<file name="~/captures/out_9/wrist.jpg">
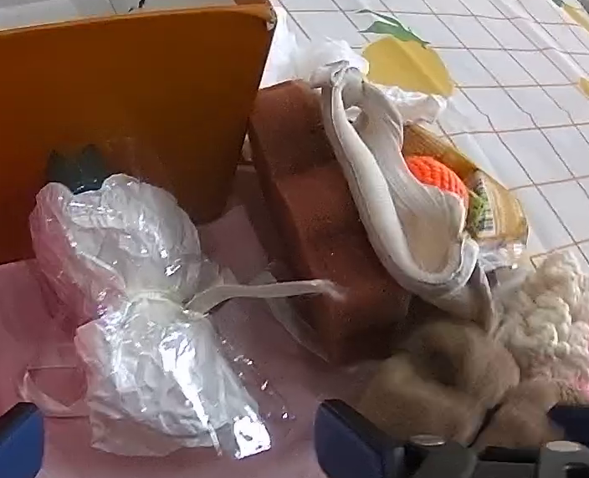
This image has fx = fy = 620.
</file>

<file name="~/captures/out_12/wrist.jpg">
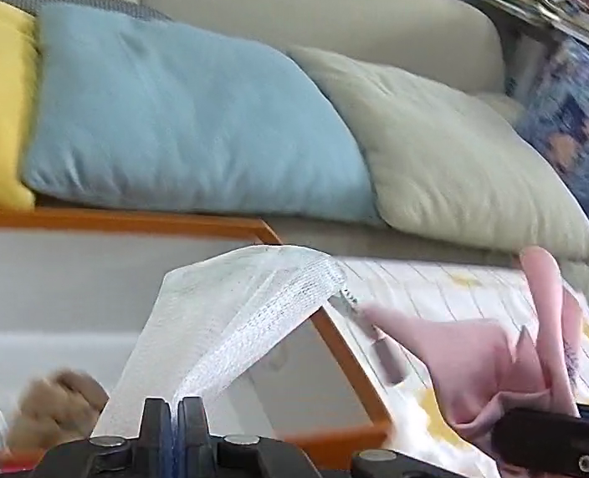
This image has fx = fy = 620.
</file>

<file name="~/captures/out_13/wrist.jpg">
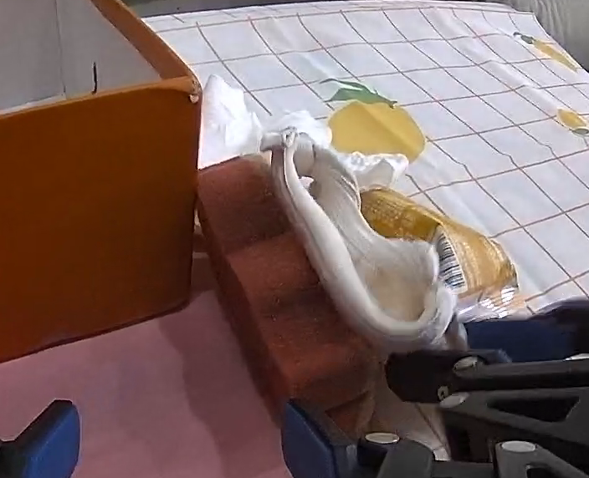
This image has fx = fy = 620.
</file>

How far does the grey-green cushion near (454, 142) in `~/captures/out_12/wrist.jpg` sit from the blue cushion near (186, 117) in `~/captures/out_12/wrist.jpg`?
approx. 15.2 in

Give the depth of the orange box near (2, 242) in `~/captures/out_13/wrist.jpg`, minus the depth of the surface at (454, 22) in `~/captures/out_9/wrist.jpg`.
-12.1 in

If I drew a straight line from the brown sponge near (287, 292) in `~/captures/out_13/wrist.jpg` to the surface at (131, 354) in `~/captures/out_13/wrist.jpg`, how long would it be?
approx. 3.5 in

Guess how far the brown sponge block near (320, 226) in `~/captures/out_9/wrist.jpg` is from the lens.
approx. 8.9 in

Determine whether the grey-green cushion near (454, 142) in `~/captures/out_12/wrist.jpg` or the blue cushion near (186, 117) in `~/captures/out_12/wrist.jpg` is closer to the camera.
the blue cushion

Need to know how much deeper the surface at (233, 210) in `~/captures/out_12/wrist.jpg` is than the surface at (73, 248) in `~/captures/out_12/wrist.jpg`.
approx. 10.4 in

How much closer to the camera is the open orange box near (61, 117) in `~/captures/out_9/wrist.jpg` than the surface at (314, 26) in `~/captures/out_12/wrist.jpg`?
44.7 in

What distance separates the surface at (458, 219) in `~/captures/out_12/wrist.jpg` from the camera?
approx. 30.9 in

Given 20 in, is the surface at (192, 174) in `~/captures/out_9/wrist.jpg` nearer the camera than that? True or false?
true

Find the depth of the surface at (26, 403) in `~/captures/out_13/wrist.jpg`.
approx. 9.2 in

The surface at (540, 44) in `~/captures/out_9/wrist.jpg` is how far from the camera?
approx. 21.2 in

